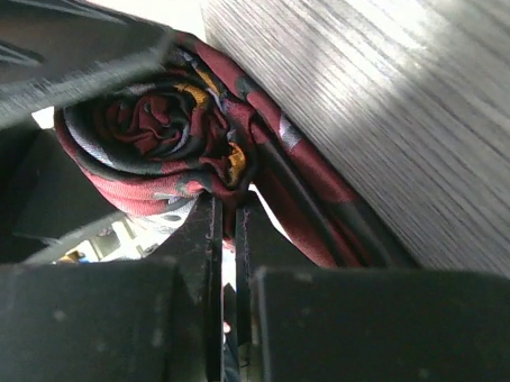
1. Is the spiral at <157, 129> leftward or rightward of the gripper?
Left.
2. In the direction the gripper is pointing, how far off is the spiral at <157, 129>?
0.4 inches.
